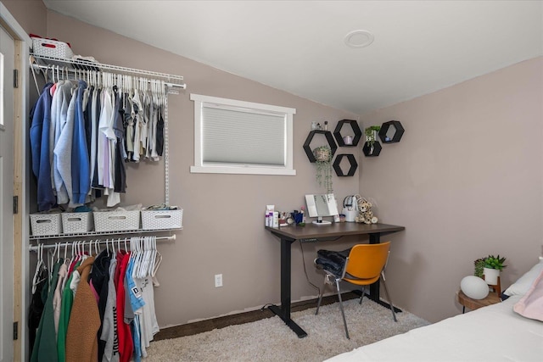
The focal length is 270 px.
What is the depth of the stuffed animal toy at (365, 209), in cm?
296.3
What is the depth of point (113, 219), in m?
1.947
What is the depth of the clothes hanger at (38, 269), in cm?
179.8
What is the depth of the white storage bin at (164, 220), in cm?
207.4
